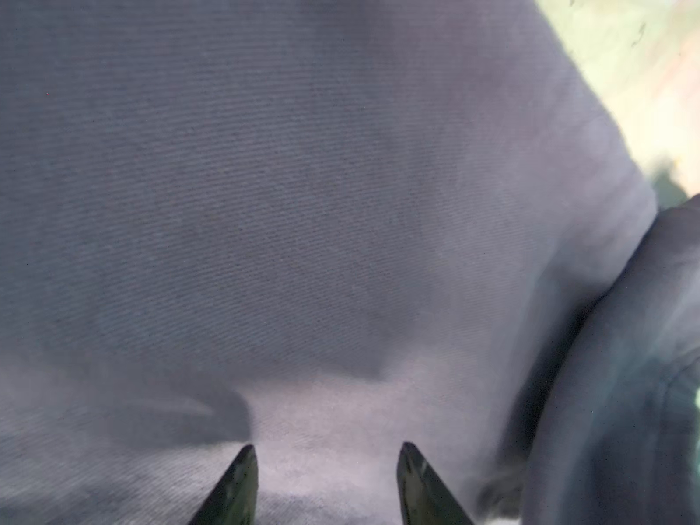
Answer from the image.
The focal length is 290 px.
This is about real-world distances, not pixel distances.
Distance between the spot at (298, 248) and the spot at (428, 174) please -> 2.0 in
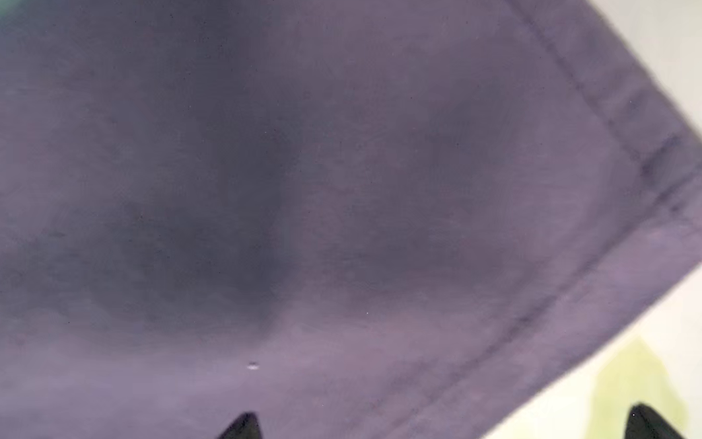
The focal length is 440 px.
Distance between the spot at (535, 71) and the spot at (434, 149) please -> 1.3 in
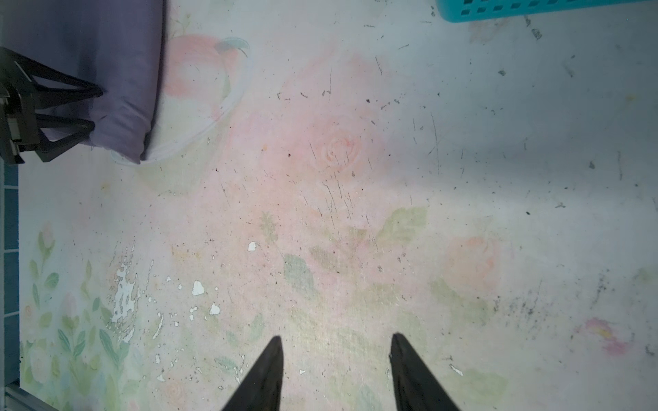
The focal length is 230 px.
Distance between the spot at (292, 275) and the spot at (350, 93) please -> 7.2 in
